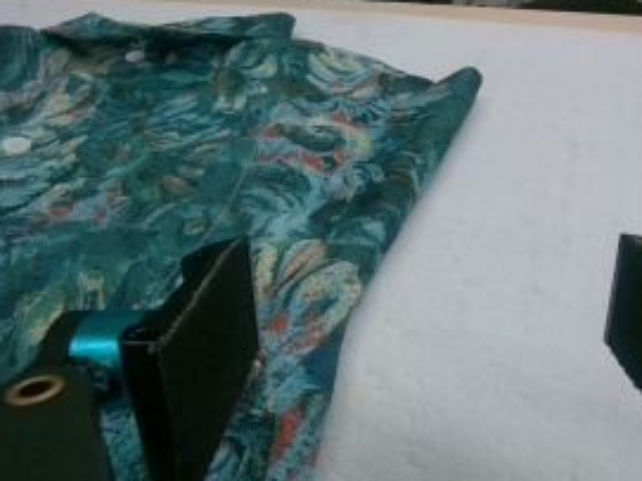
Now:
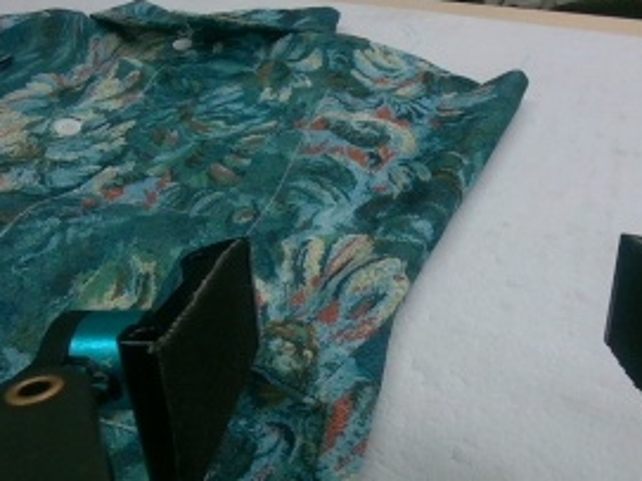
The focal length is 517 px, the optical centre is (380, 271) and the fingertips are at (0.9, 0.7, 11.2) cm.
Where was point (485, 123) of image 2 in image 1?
[437, 121]
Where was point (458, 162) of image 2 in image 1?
[411, 162]
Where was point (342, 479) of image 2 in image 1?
out of view
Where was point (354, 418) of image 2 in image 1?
[302, 427]
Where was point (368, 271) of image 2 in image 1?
[318, 276]
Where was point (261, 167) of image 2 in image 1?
[215, 176]
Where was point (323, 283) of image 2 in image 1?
[274, 290]
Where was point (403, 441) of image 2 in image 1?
[357, 449]
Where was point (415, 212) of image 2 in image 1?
[367, 214]
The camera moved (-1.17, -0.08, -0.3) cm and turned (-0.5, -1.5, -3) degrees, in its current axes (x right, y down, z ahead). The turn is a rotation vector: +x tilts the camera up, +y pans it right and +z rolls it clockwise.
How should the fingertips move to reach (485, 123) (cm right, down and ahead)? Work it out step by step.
In image 1: (437, 121)
Lens distortion: small
Corrected for the turn = (437, 121) rotated by (0.5, 1.5, 3) degrees = (459, 119)
Parallax in x = 459 - 485 = -26 px
Pixels from centre = 459 - 380 = 79 px
Depth = (focal length * move right - pixels from centre * move ahead) / parallax = (517 * (-1.17) - 79 * (-0.3)) / (-26) = (-604.89 - (-23.7)) / (-26) = -581.19 / (-26) = 22.4 cm
Right of the camera = (x - centre x) * depth / focal length = (485 - 380) * 22.4 / 517 = 4.5 cm
Down from the camera = (y - centre y) * depth / focal length = (123 - 271) * 22.4 / 517 = -6.4 cm
From the fingertips = (right, down, depth) - fingertips = (4.5, -6.4, 22.4) - (0.9, 0.7, 11.2) = (3.6, -7.1, 11.2) cm
Between the fingers? no
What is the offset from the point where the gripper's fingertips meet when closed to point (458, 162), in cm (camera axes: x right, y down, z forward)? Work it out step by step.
In image 1: (411, 162)
Lens distortion: small
Corrected for the turn = (411, 162) rotated by (0.5, 1.5, 3) degrees = (430, 159)
Parallax in x = 430 - 458 = -28 px
Pixels from centre = 430 - 380 = 50 px
Depth = (focal length * move right - pixels from centre * move ahead) / parallax = (517 * (-1.17) - 50 * (-0.3)) / (-28) = (-604.89 - (-15)) / (-28) = -589.89 / (-28) = 21.1 cm
Right of the camera = (x - centre x) * depth / focal length = (458 - 380) * 21.1 / 517 = 3.2 cm
Down from the camera = (y - centre y) * depth / focal length = (162 - 271) * 21.1 / 517 = -4.4 cm
From the fingertips = (right, down, depth) - fingertips = (3.2, -4.4, 21.1) - (0.9, 0.7, 11.2) = (2.3, -5.1, 9.9) cm
Between the fingers? no
